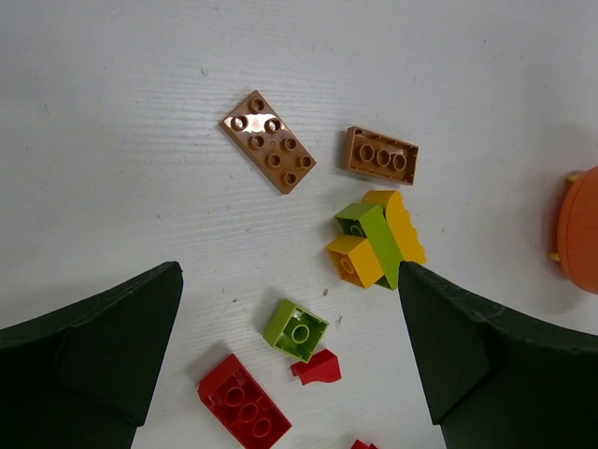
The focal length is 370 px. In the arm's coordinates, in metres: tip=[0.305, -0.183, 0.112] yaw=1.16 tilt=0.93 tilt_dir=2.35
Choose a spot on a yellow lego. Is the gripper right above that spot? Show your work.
Yellow lego: at (351, 254)
Going straight down, the gripper lands at: (224, 248)
Offset right in the picture ≈ 0.079 m
Offset up in the picture ≈ -0.007 m
Picture right, in the arm's axes = (cos(yaw), sin(yaw)) = (cos(1.16), sin(1.16)) = (0.399, 0.917)
Picture up, in the arm's axes = (-sin(yaw), cos(yaw)) = (-0.917, 0.399)
Move = offset right · picture right + offset up · picture up = 0.079 · (0.399, 0.917) + (-0.007) · (-0.917, 0.399) = (0.038, 0.070) m
Target = tip + move = (0.305, -0.183) + (0.038, 0.070) = (0.343, -0.113) m
Distance to move = √(0.038² + 0.070²) = 0.080 m
Lined up (within 0.02 m)? 0.080 ≥ 0.02, so no
